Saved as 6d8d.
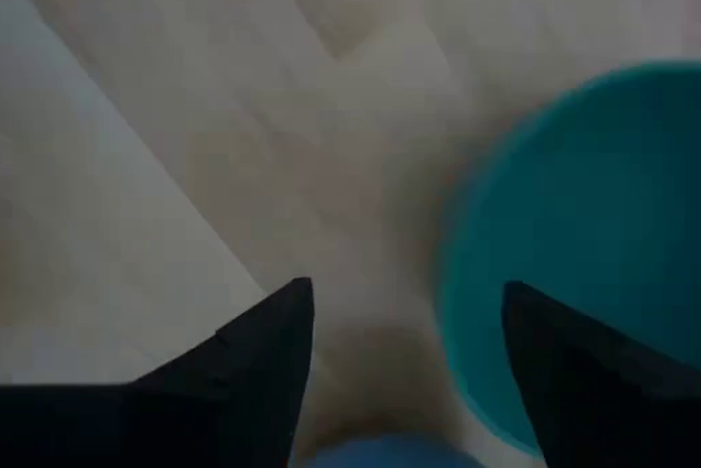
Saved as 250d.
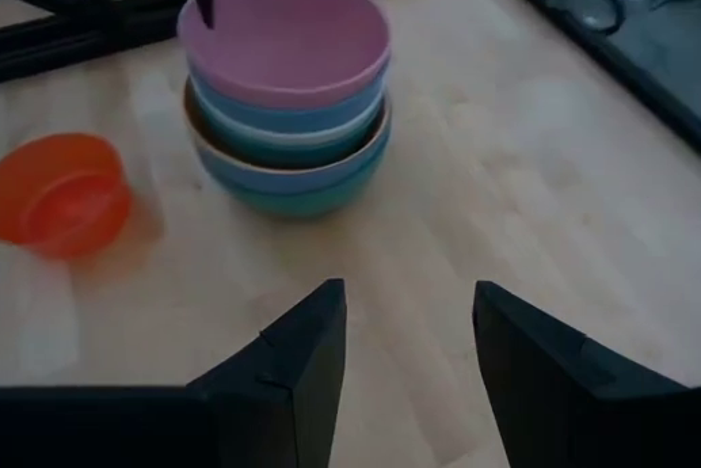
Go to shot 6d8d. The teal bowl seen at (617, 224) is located 15.5 cm from the end effector's fingertips.
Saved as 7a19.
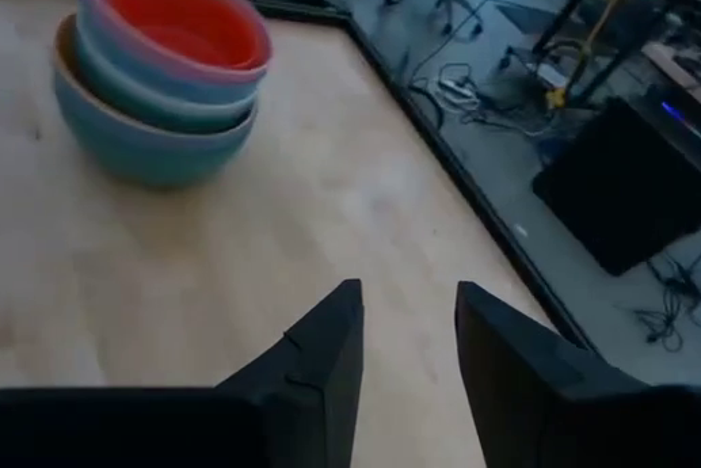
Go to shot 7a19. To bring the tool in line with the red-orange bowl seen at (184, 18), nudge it left.
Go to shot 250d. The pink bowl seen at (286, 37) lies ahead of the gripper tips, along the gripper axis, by 29.1 cm.
